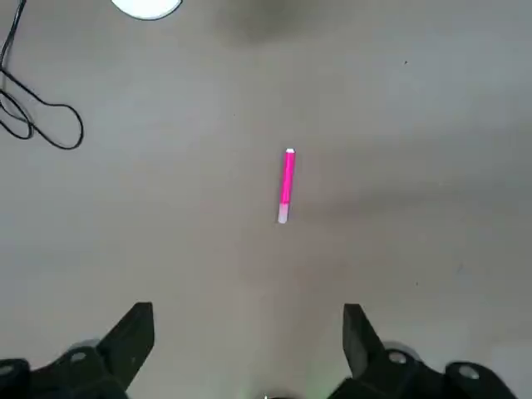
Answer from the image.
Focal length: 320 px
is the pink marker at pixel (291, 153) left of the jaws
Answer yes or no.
no
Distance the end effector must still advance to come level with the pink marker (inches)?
~16.2in
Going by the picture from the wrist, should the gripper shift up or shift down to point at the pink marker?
up
